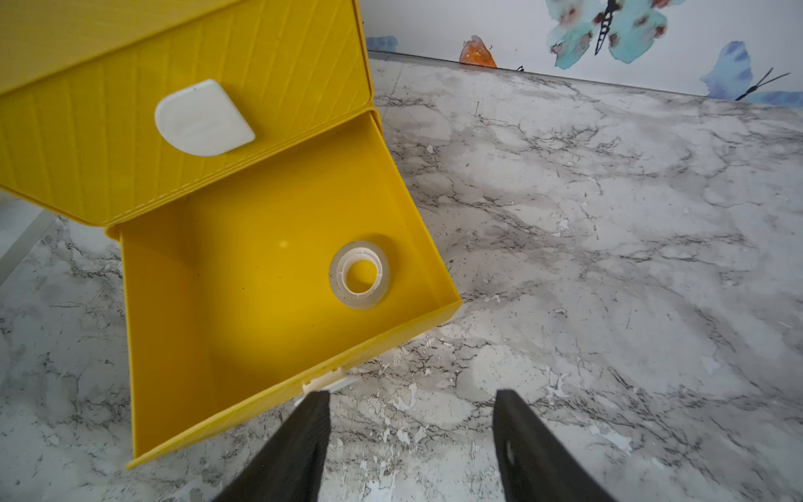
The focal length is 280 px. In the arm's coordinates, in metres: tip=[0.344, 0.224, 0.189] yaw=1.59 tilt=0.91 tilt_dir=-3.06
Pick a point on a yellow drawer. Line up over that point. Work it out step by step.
Yellow drawer: pixel (260, 270)
Going straight down, the gripper lands at: (419, 399)
Gap right in the picture ~ -0.126 m
Gap up in the picture ~ 0.088 m
Picture right, in the arm's axes = (cos(yaw), sin(yaw)) = (cos(1.59), sin(1.59)) = (-0.019, 1.000)
Picture up, in the arm's axes = (-sin(yaw), cos(yaw)) = (-1.000, -0.019)
Move = gap right * picture right + gap up * picture up = -0.126 * (-0.019, 1.000) + 0.088 * (-1.000, -0.019) = (-0.086, -0.128) m
New position = tip + move = (0.344, 0.224) + (-0.086, -0.128) = (0.258, 0.096) m
Distance to move = sqrt((-0.086)**2 + (-0.128)**2) = 0.154 m
Lined up to begin with (within 0.02 m)? 0.154 >= 0.02, so no
